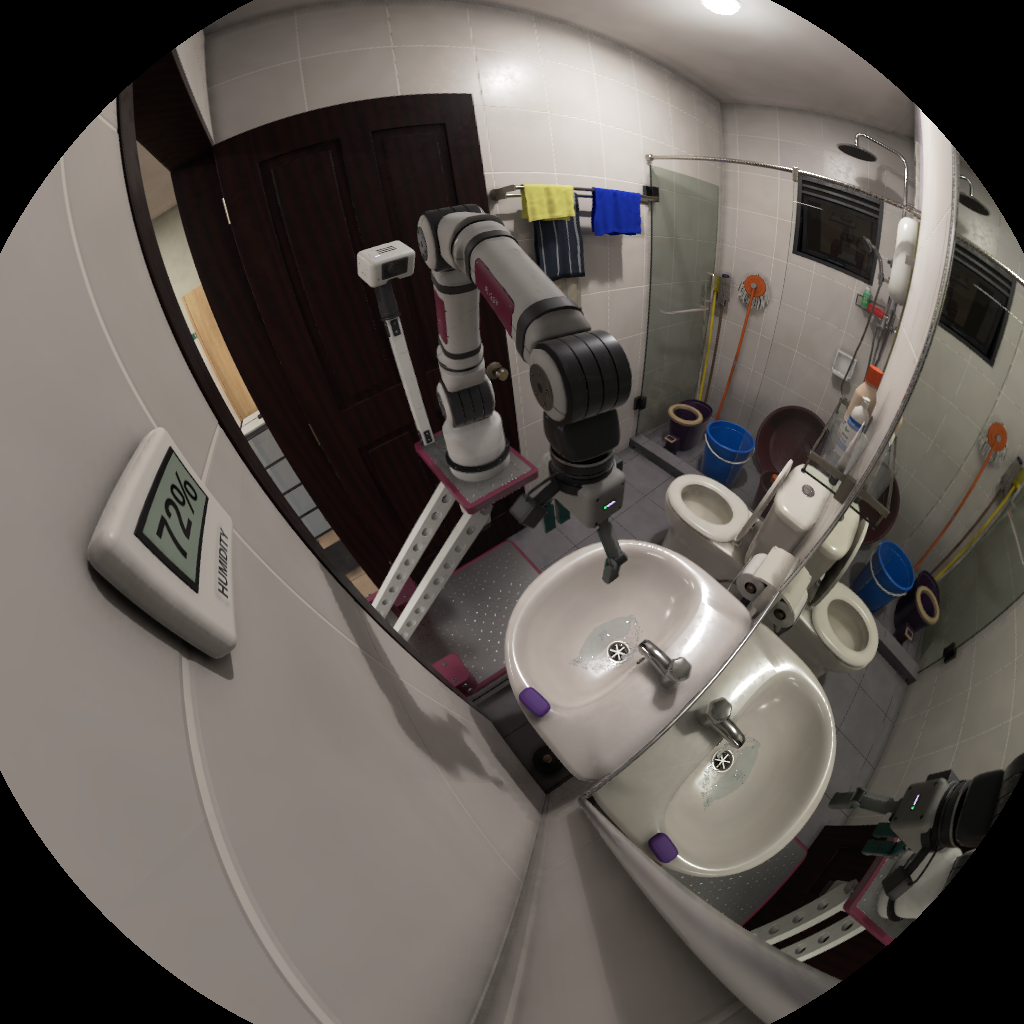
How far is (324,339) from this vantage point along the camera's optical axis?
828mm

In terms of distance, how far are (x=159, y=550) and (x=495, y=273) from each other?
332 millimetres

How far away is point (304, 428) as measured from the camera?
990mm

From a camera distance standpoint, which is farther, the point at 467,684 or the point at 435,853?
the point at 467,684

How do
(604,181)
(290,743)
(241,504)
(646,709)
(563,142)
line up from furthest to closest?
1. (604,181)
2. (563,142)
3. (646,709)
4. (241,504)
5. (290,743)

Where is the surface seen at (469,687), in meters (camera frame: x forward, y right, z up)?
(1.135, -0.154, -0.635)

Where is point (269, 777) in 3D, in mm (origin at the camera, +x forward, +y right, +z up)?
(83, -95, -104)

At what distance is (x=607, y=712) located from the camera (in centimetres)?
61.4

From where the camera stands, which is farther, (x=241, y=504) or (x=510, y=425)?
(x=510, y=425)

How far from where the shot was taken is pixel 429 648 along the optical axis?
1319 millimetres

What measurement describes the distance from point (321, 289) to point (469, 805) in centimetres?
115.4

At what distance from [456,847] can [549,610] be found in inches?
27.42

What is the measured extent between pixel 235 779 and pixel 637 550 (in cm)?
92.5

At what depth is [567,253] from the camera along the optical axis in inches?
44.43

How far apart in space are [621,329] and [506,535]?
1329 millimetres

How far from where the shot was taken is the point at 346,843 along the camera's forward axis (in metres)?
0.089

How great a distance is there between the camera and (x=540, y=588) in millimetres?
836

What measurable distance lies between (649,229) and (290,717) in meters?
2.164

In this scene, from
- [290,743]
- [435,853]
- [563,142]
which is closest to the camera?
[290,743]

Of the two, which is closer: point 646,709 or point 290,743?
point 290,743

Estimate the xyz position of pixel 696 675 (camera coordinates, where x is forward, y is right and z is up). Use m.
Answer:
(0.631, 0.408, -0.361)

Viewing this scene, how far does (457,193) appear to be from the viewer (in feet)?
2.402

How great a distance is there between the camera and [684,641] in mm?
690
